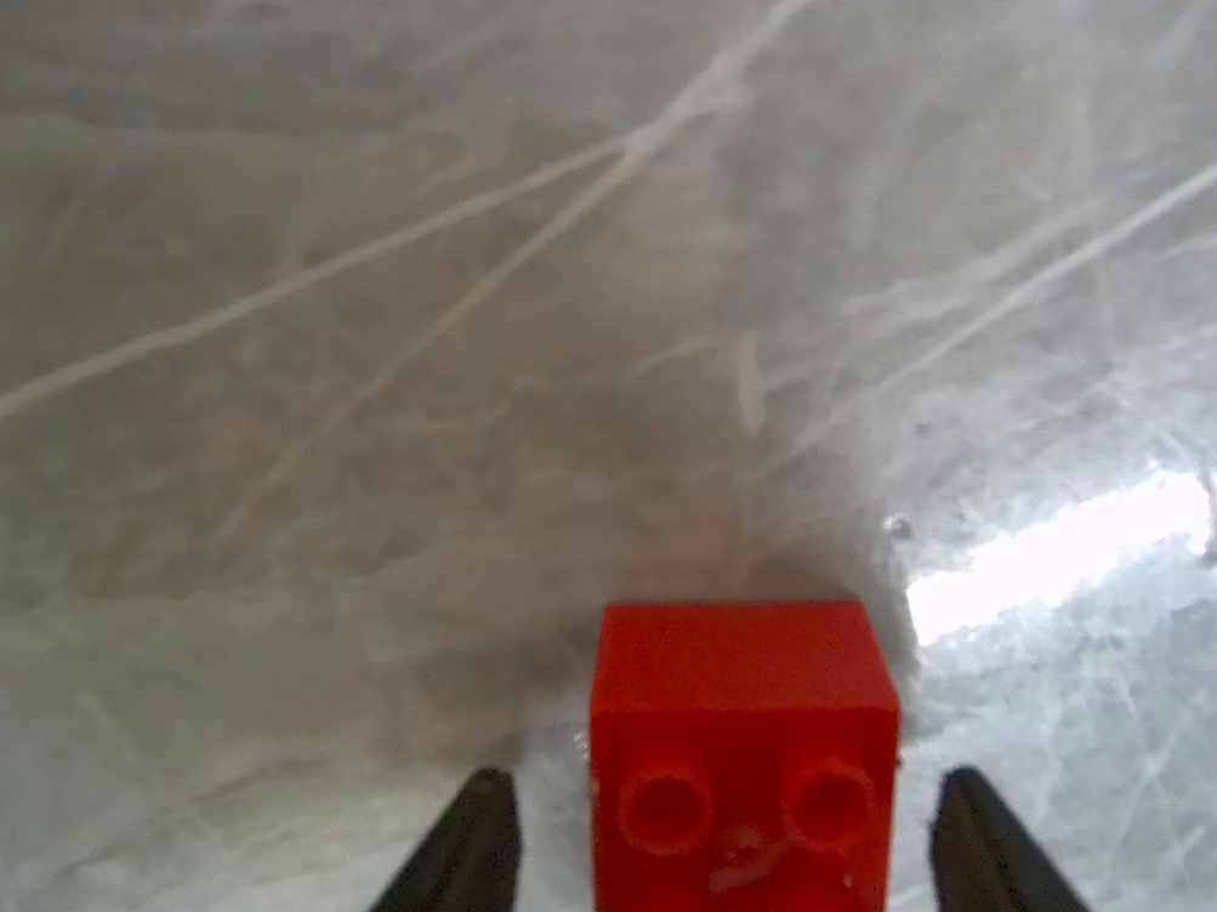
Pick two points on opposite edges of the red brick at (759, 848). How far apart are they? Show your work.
True size: about 3.1 cm
Edge pixels: (591, 848), (889, 848)
Size in pixels = 889 - 591 = 298 px
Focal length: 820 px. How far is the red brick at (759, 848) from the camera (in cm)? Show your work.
Distance from the camera = focal length * true size / size in pixels = 820 * 3.1 / 298 = 8.5 cm
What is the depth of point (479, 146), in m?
0.087
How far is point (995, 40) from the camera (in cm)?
8.7
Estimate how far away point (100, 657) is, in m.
0.099
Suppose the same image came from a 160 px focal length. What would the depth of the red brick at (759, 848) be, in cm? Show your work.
Distance from the camera = focal length * true size / size in pixels = 160 * 3.1 / 298 = 1.7 cm
